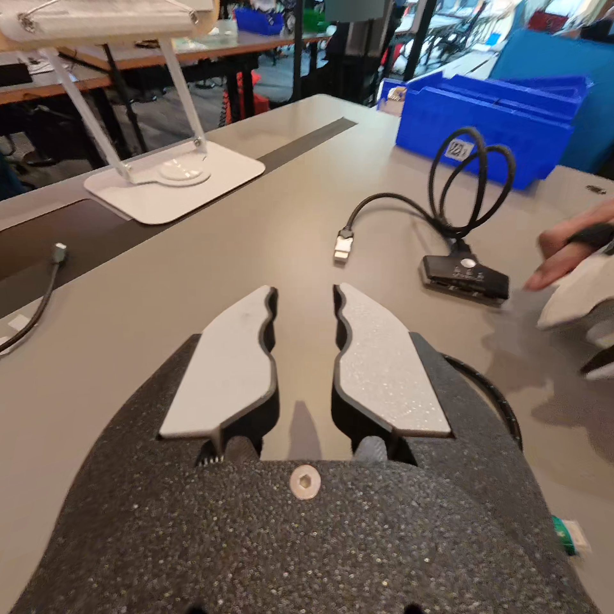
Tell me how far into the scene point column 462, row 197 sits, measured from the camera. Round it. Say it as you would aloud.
Forty-four centimetres

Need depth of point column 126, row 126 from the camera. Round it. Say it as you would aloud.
Two hundred fifty centimetres

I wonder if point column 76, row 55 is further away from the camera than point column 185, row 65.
Nope

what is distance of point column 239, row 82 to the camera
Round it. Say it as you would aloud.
Two hundred twenty-five centimetres

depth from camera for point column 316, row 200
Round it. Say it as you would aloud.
Forty centimetres

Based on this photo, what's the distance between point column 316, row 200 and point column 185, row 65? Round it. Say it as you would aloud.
One hundred eighty centimetres

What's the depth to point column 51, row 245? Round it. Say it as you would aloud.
Twenty-nine centimetres

